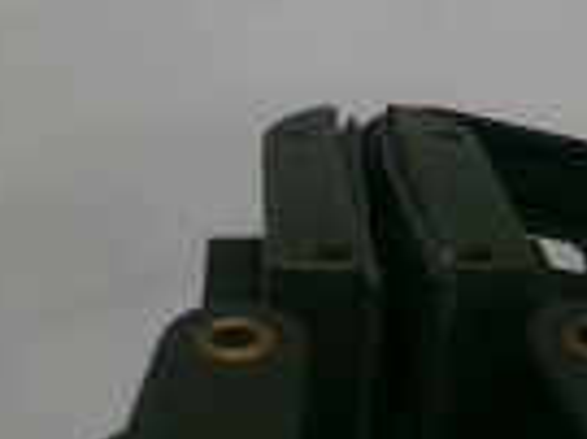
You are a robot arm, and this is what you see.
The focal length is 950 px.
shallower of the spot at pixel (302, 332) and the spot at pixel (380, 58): The spot at pixel (302, 332).
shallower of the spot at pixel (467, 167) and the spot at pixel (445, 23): The spot at pixel (467, 167).
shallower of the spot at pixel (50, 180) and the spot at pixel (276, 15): The spot at pixel (50, 180).
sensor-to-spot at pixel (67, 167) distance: 214 millimeters.
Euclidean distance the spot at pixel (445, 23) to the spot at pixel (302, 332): 195 millimeters.
